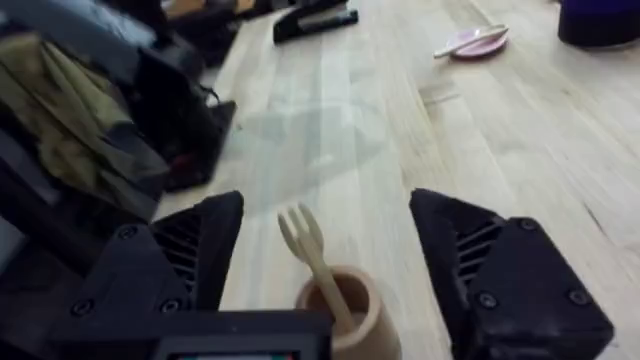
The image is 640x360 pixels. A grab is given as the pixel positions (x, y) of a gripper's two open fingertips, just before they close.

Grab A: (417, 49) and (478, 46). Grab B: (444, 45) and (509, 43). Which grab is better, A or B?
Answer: B

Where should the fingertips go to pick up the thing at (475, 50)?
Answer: [[444, 44], [505, 49]]

